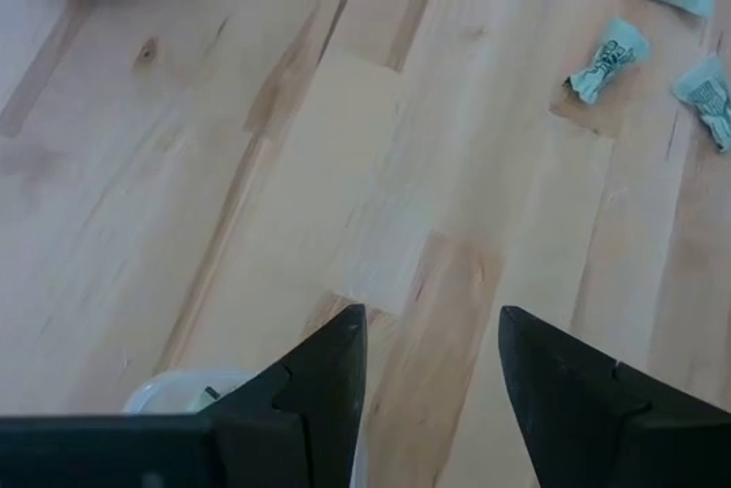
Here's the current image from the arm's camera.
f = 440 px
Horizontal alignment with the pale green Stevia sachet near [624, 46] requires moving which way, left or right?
right
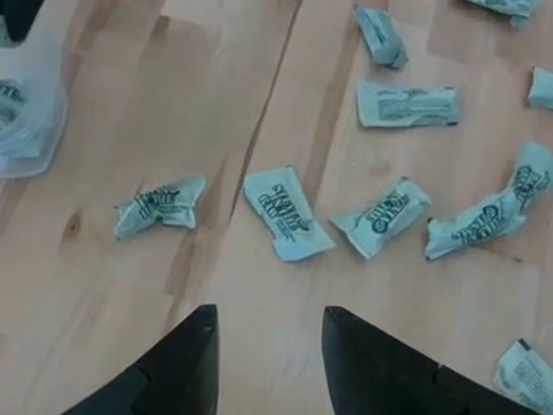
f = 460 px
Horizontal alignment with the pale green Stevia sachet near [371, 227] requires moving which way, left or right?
right
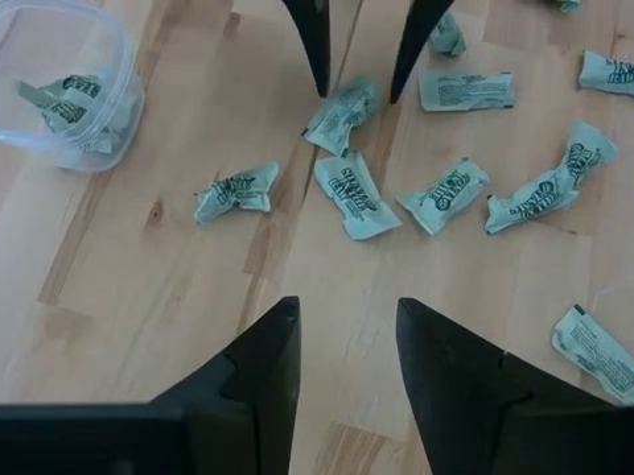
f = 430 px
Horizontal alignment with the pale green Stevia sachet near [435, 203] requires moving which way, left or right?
right
